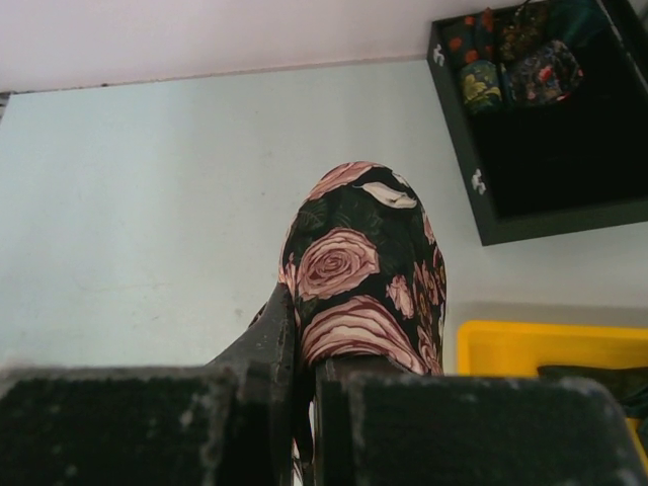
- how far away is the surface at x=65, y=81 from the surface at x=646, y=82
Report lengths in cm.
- 96.5cm
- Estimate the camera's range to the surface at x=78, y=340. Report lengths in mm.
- 614mm
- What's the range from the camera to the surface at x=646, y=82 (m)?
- 0.602m
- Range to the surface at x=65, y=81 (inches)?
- 32.1in
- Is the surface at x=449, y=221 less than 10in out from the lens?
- no
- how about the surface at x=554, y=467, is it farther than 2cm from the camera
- yes
